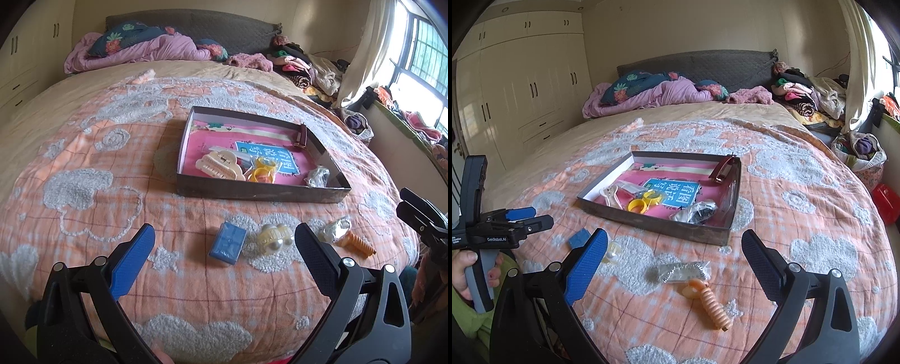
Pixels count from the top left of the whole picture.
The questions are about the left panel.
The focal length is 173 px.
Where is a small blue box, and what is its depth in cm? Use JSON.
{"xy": [228, 244], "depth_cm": 17.8}
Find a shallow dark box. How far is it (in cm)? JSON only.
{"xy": [260, 193], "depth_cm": 23.7}
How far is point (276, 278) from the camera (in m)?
0.176
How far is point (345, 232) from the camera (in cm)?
21.8
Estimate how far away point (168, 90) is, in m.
0.524
